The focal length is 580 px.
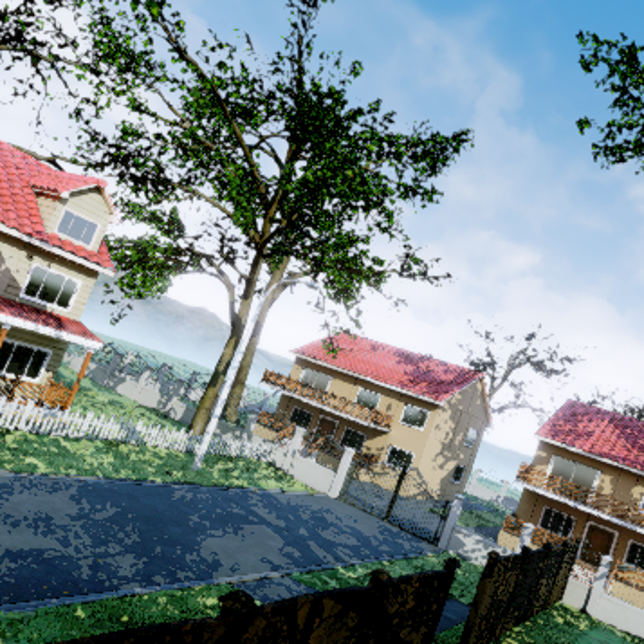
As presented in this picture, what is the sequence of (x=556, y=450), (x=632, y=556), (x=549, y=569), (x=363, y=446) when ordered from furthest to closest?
1. (x=363, y=446)
2. (x=556, y=450)
3. (x=632, y=556)
4. (x=549, y=569)

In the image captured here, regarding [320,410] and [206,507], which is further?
[320,410]

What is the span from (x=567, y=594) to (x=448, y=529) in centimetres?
569

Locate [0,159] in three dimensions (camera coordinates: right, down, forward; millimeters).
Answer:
(-11960, -6080, 25007)

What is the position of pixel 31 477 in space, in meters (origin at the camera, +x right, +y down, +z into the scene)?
(-7.82, 4.38, 17.30)

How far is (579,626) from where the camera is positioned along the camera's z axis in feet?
60.5

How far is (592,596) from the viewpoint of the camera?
20.8 metres

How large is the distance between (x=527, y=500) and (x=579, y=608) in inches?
470

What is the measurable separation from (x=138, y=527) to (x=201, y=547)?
1.67 meters

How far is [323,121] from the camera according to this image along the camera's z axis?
2802cm

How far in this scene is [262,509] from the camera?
21.7m

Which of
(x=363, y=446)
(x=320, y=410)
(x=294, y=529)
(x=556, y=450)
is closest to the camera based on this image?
(x=294, y=529)

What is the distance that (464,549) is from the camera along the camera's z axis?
24.4 m

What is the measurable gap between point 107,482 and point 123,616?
29.2 feet

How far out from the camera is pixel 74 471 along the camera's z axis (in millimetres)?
18710

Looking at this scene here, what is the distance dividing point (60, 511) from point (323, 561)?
24.3 feet

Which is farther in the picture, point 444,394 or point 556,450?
point 444,394

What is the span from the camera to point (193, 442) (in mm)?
27153

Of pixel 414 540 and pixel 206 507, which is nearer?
pixel 206 507

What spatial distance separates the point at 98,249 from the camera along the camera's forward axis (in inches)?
1027

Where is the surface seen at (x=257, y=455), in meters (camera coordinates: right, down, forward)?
(-3.31, 7.44, 32.26)

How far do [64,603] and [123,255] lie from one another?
1928cm

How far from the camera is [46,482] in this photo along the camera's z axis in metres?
17.2
